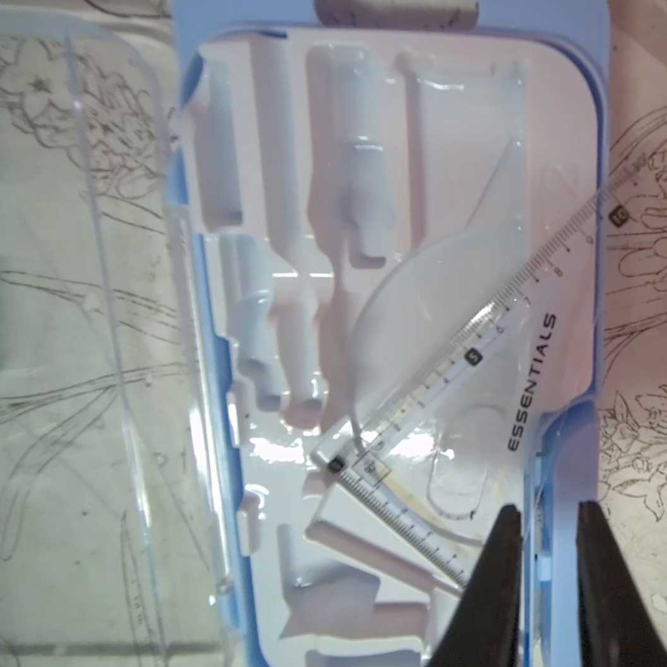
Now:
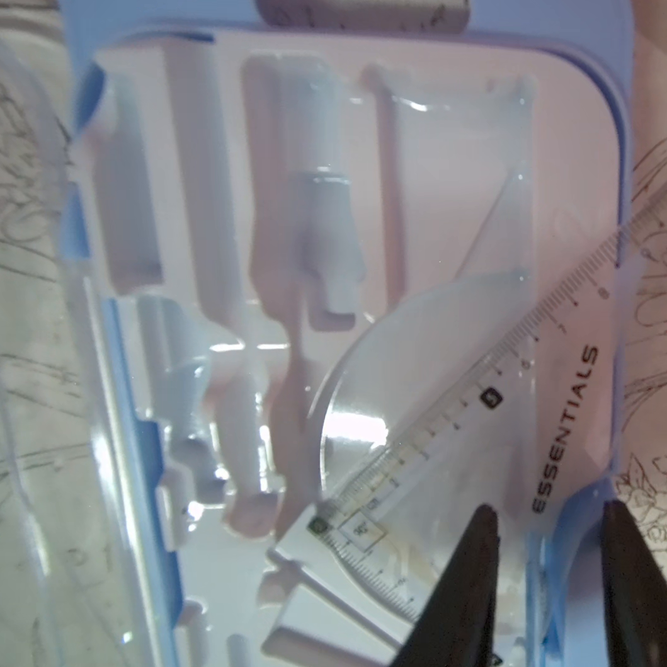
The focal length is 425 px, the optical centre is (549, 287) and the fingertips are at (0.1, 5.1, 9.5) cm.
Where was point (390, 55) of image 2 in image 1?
[416, 45]
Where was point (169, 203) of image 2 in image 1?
[248, 162]
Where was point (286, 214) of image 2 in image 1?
[334, 173]
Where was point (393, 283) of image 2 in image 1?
[416, 229]
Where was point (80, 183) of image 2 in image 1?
[183, 145]
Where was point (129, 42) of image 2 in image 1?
[224, 37]
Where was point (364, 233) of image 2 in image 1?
[394, 189]
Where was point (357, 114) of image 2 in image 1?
[391, 92]
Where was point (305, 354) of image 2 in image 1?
[346, 287]
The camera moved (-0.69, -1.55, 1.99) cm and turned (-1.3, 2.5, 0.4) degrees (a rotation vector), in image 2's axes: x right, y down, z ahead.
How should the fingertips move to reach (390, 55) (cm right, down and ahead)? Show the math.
Same point in image 1: (416, 45)
Lens distortion: small, but non-square pixels can throw off triangulation
Estimated depth: about 8.5 cm
Right of the camera: about -3.2 cm
Down from the camera: about -4.3 cm
From the fingertips = (right, down, depth) - fingertips = (-3.2, -4.3, 8.5) - (0.1, 5.1, 9.5) = (-3.3, -9.4, -1.0) cm
Would closing now pinch that exact spot? no
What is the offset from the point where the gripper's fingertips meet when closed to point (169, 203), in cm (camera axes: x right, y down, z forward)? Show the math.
Same point in image 1: (248, 162)
Lens distortion: small, but non-square pixels can throw off triangulation
Estimated depth: about 7.8 cm
Right of the camera = (x - centre x) * depth / focal length = (169 - 549) * 7.8 / 425 = -7.0 cm
Down from the camera = (y - centre y) * depth / focal length = (203 - 287) * 7.8 / 425 = -1.5 cm
From the fingertips = (right, down, depth) - fingertips = (-7.0, -1.5, 7.8) - (0.1, 5.1, 9.5) = (-7.1, -6.6, -1.7) cm
Would closing now pinch that exact spot? no
